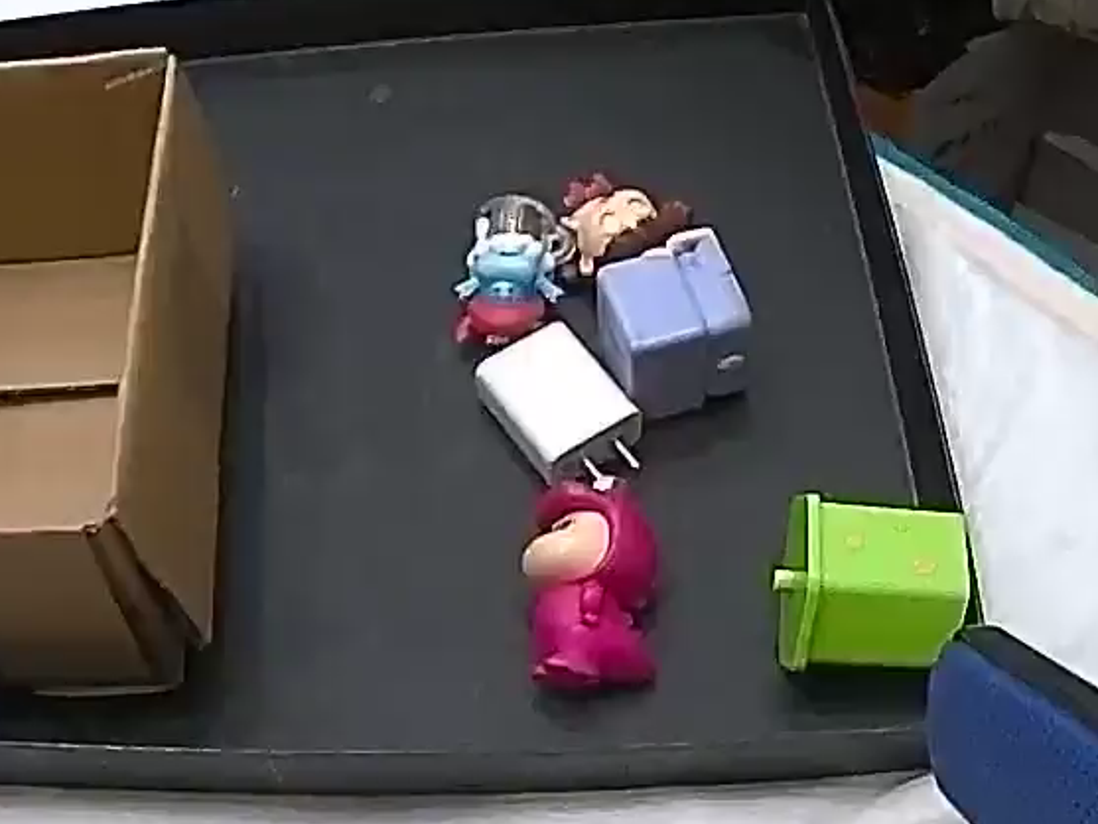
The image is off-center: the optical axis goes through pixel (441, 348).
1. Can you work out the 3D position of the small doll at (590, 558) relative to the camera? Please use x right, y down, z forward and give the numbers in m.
(0.038, 0.078, 0.407)
